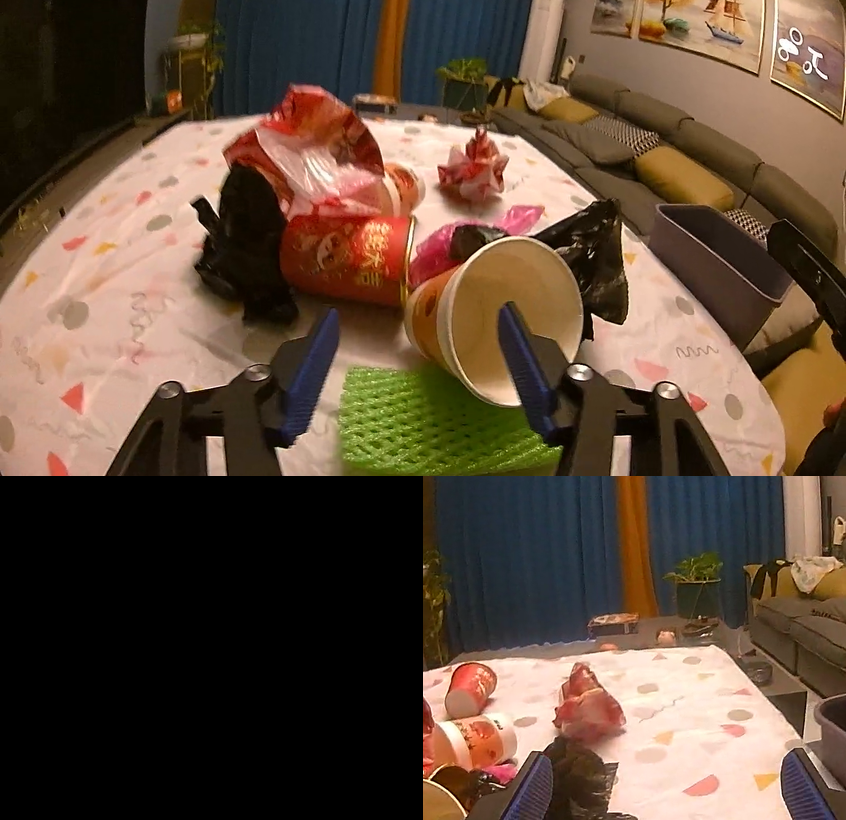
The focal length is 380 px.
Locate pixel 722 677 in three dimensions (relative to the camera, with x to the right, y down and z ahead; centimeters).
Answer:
(13.6, 4.5, 57.7)

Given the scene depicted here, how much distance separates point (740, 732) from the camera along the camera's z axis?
41.0cm

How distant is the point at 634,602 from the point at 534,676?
2.76 metres

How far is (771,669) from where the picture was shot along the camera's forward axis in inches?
45.65

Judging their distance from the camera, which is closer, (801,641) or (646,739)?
(646,739)

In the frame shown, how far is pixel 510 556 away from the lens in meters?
3.23

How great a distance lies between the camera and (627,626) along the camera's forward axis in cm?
191.0

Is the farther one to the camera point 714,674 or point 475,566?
point 475,566

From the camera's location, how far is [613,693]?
0.55 metres

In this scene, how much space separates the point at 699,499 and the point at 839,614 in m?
1.88

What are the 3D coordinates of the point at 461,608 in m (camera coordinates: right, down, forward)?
(-1.635, -0.380, 3.303)

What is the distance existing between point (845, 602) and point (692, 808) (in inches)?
75.82

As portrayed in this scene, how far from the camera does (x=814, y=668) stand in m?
1.84

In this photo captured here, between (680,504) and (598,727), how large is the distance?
3.13m

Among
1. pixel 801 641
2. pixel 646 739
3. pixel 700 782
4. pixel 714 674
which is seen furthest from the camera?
pixel 801 641

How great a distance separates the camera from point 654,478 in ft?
10.28

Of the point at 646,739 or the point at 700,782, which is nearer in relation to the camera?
the point at 700,782

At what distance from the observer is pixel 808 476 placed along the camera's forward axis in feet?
9.36

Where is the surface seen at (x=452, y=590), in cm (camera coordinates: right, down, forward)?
(-171.6, -55.3, 325.9)

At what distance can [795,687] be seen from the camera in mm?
1094

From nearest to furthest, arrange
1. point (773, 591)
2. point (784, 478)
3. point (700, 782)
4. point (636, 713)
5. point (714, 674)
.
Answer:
point (700, 782), point (636, 713), point (714, 674), point (773, 591), point (784, 478)

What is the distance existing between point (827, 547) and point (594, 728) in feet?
11.06

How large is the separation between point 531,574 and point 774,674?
102.32 inches
